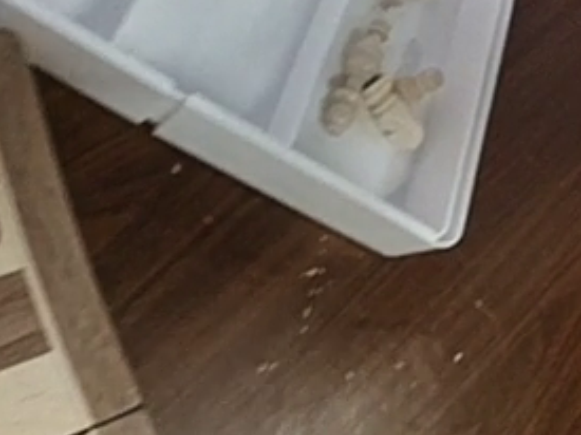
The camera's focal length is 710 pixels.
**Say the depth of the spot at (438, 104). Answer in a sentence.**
As far as I can tell, the spot at (438, 104) is 35.0 cm from the camera.

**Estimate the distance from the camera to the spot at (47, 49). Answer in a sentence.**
The distance between the lens and the spot at (47, 49) is 25.2 cm.

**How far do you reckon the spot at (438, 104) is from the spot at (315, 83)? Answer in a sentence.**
The Euclidean distance from the spot at (438, 104) to the spot at (315, 83) measures 6.6 cm.

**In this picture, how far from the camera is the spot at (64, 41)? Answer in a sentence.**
The distance from the camera to the spot at (64, 41) is 24.3 cm.

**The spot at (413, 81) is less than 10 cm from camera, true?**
no

